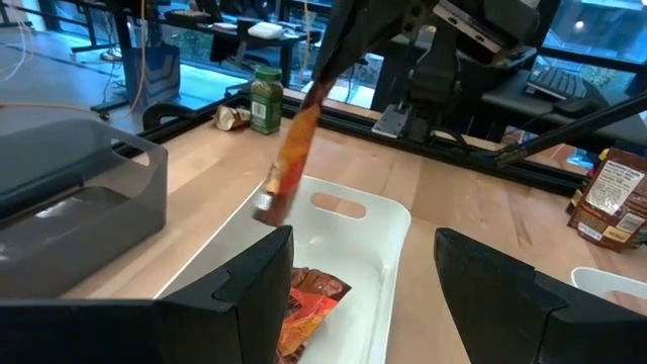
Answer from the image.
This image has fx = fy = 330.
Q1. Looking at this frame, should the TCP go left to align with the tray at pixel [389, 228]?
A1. No.

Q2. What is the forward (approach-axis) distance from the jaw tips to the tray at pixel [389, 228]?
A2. 0.190 m.

